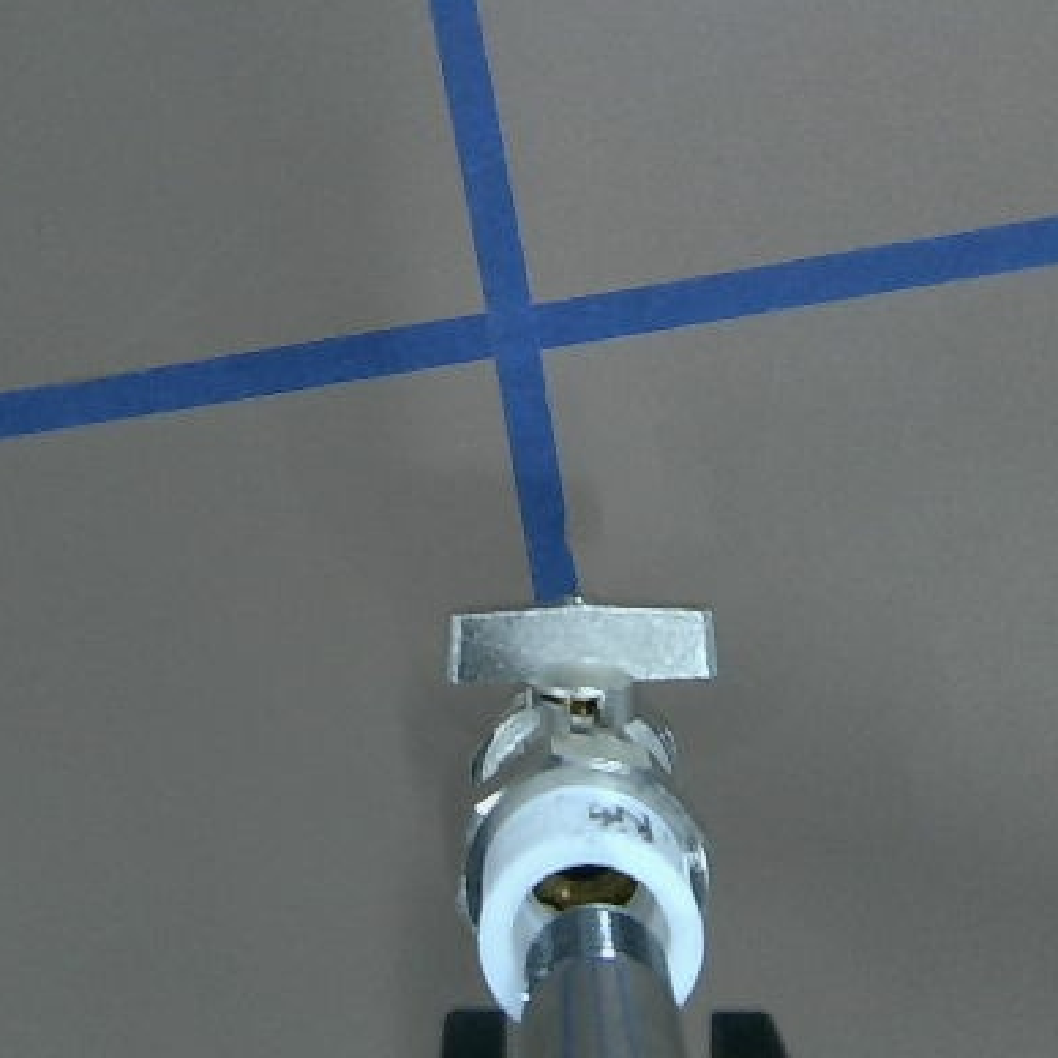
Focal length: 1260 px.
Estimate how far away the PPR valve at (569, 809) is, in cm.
20.0
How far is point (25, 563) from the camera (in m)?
0.28
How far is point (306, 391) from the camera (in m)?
0.27
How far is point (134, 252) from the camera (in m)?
0.27
